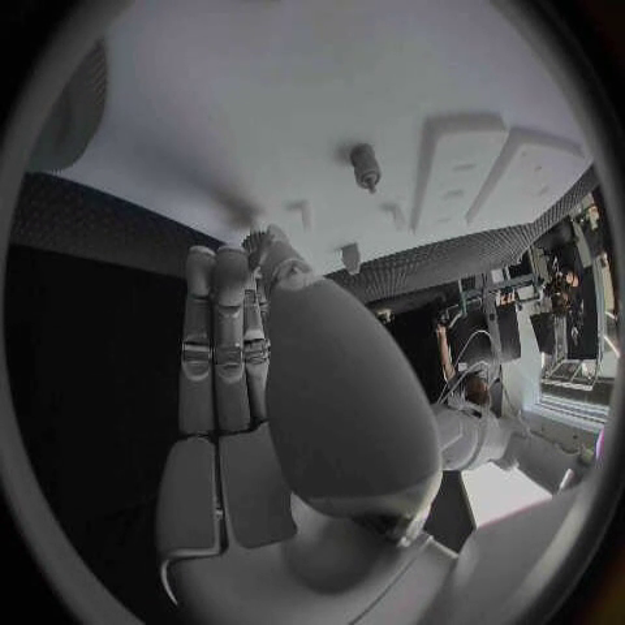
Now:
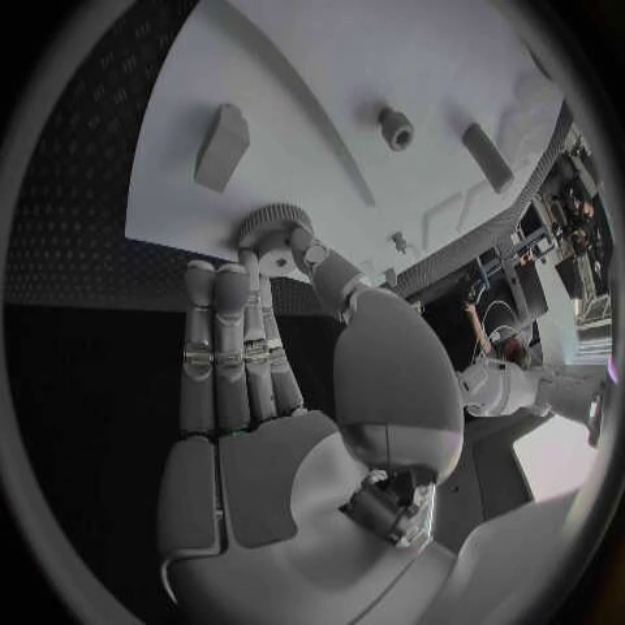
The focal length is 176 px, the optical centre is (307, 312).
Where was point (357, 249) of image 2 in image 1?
[266, 162]
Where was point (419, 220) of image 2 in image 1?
[415, 140]
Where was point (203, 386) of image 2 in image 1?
on the gripper
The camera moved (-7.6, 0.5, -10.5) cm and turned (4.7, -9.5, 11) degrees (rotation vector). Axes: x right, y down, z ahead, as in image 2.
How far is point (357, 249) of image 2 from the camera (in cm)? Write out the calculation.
Same point in image 1: (266, 162)
Lens distortion: too large to triangulate
Depth by eye: about 19.2 cm
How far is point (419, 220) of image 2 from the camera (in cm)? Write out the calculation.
Same point in image 1: (415, 140)
Lens distortion: too large to triangulate
Depth by eye: about 16.9 cm
